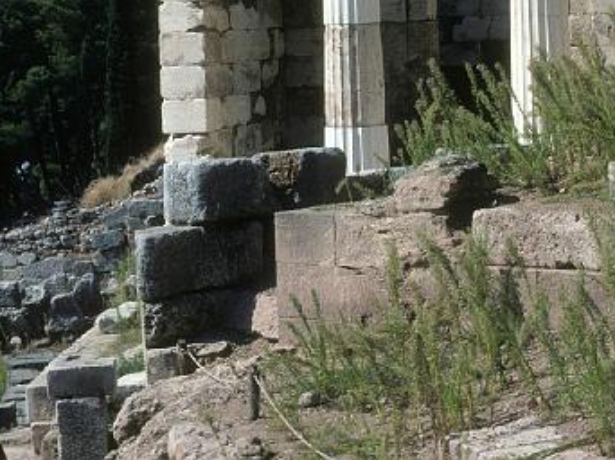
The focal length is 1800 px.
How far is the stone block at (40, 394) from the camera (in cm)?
1216.0
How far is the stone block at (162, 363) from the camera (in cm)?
1050.0
